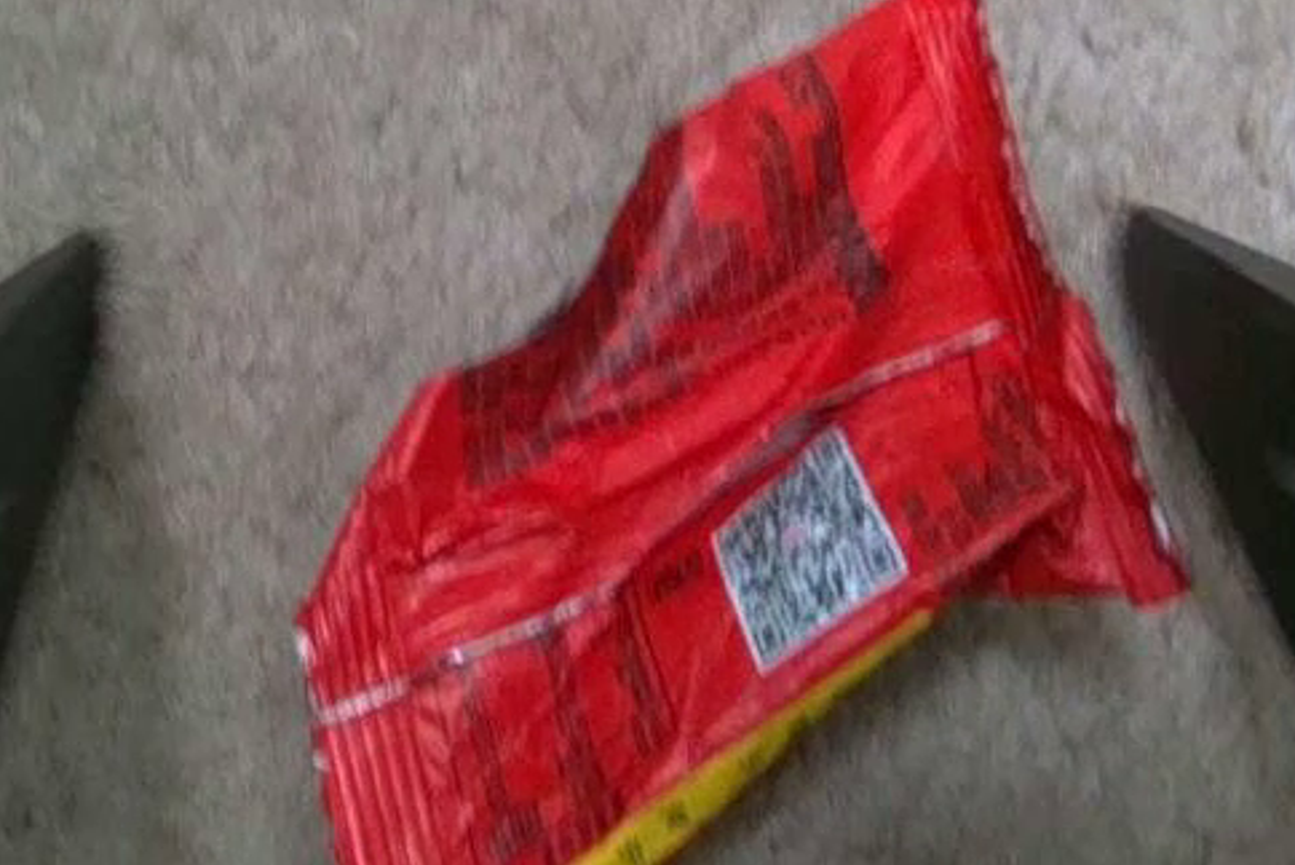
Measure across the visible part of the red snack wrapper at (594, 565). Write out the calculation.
Actual size: about 6.5 cm
Edges: (314, 741), (1058, 276)
Size in the image = sqrt((1058 - 314)^2 + (741 - 276)^2) = 877 px
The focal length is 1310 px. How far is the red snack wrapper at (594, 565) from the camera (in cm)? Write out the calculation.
Depth = focal length * actual size / size in the image = 1310 * 6.5 / 877 = 9.7 cm
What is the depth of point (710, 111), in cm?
11.3
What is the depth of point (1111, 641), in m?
0.110
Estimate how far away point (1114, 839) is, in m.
0.106
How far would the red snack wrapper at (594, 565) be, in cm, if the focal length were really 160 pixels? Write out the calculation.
Depth = focal length * actual size / size in the image = 160 * 6.5 / 877 = 1.2 cm
